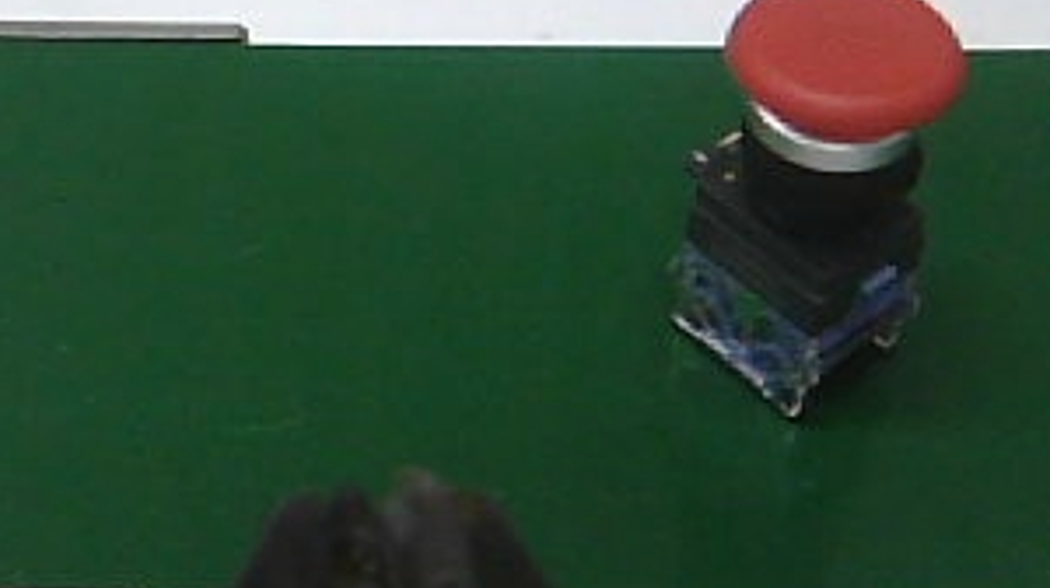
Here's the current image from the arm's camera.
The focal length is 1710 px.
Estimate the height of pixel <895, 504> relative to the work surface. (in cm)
6.9 centimeters
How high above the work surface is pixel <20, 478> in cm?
6.7 centimeters
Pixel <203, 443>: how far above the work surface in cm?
6.7 centimeters
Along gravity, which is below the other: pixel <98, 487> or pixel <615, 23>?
Pixel <615, 23>
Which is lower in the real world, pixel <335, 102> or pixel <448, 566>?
Pixel <335, 102>
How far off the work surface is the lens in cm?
32.8 centimeters
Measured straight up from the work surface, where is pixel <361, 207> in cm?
6.7 centimeters
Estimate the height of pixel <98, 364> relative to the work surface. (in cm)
6.7 centimeters
